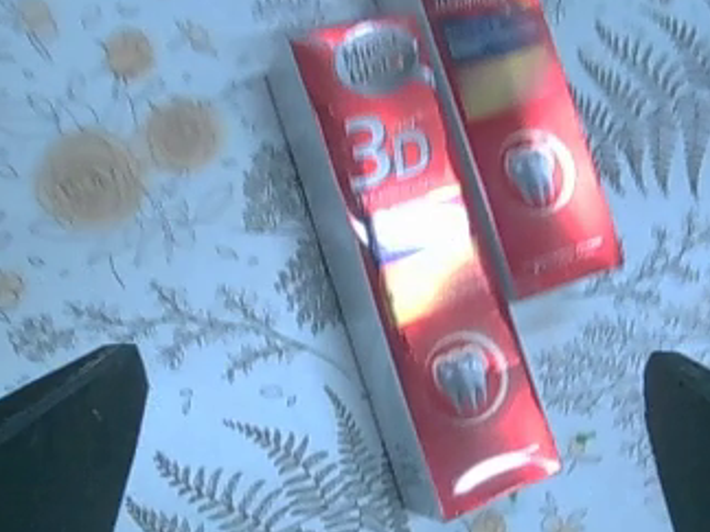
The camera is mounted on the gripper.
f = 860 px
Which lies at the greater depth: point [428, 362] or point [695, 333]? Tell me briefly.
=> Comparing point [428, 362] with point [695, 333], the object at greater depth is point [695, 333].
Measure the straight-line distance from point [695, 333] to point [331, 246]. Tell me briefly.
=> The direct distance between point [695, 333] and point [331, 246] works out to 19.1 centimeters.
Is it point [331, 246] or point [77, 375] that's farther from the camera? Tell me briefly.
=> Ranking point [331, 246] and point [77, 375] by depth, the farther comes out as point [331, 246].
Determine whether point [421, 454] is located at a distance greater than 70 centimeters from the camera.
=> no
